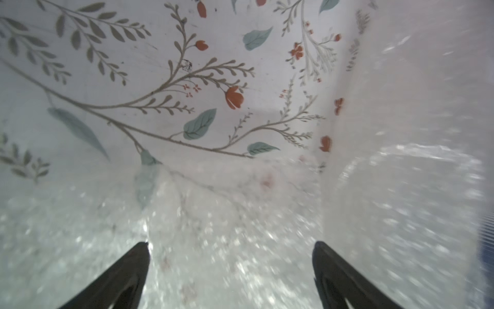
- what correction lines the end effector up with the wrap at pixel (x=214, y=254)? horizontal and vertical
- Left 17 millimetres, down 44 millimetres
- How far in front of the end effector tip, along its axis, is the wrap at pixel (x=214, y=254)?
- 28 millimetres
